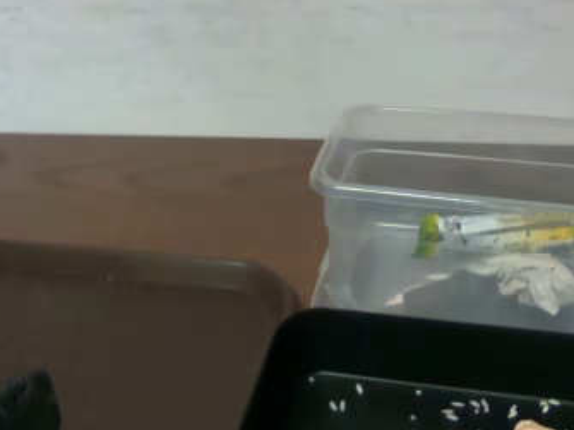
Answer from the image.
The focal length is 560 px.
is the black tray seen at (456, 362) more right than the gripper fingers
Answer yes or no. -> yes
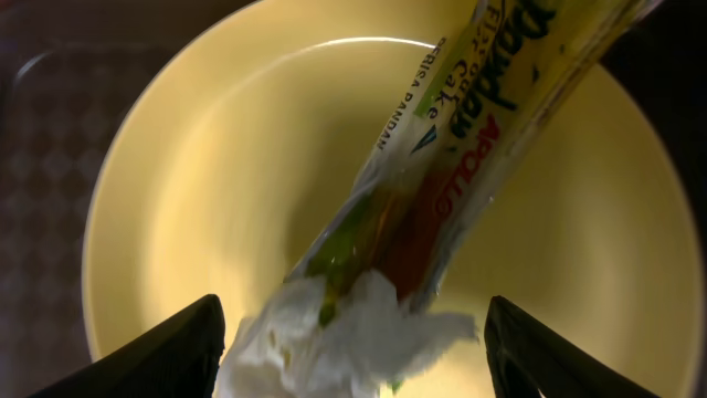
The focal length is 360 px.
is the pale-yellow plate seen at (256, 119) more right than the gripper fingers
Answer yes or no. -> no
